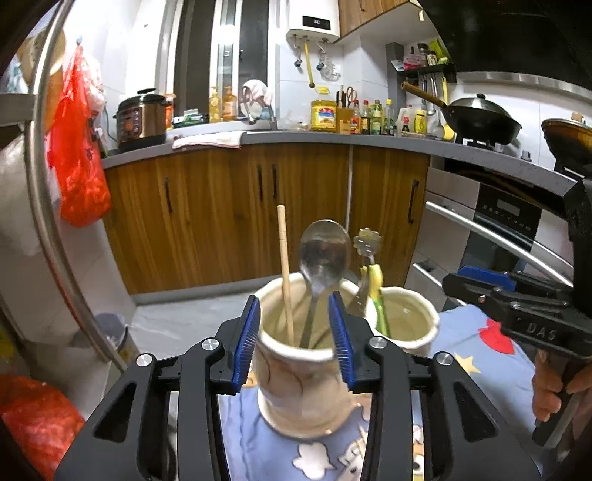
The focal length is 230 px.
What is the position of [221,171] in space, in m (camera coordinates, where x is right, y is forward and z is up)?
(-0.310, 0.872, 0.300)

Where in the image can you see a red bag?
[80,148]

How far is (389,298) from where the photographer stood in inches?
8.39

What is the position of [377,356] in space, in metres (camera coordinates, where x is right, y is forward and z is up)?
(0.029, 0.072, -0.041)

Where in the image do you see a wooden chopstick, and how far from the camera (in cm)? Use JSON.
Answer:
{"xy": [285, 274], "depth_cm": 16.9}

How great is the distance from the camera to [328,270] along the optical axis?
16.0 centimetres

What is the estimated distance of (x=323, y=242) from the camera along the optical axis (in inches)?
6.17

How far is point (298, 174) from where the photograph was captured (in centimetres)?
97.8

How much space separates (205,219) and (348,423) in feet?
3.043

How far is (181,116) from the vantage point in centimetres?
118.4

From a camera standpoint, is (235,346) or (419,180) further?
(419,180)

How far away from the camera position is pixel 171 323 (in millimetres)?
939

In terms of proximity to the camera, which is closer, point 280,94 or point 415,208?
point 415,208

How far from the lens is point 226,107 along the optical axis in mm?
1240

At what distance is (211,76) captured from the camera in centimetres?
117.6

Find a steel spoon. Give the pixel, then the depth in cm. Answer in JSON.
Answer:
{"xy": [324, 259], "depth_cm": 15.9}

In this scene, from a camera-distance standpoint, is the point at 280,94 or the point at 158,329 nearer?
the point at 158,329

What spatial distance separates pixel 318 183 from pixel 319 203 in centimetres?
9.8

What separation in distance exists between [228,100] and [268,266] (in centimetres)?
110.2

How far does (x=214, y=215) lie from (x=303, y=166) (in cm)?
44.7
